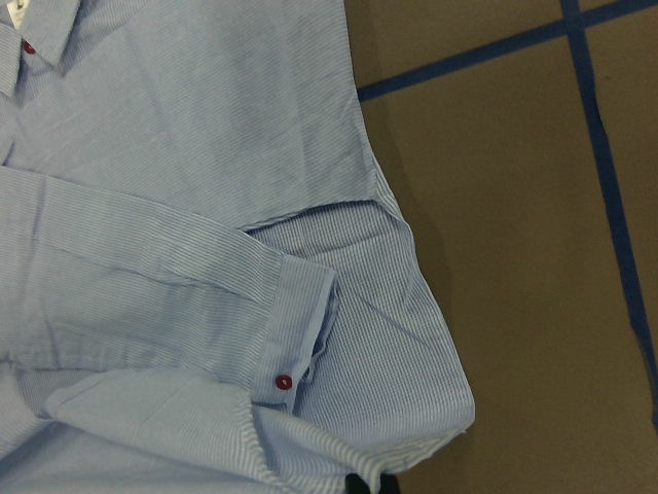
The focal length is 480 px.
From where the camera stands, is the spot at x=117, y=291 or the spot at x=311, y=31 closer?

The spot at x=311, y=31

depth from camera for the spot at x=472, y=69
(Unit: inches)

12.3in

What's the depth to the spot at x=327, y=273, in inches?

13.7in

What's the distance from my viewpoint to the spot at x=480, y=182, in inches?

12.6in

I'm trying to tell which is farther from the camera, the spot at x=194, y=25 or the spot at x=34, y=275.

The spot at x=34, y=275

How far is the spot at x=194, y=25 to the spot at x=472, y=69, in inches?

8.2in

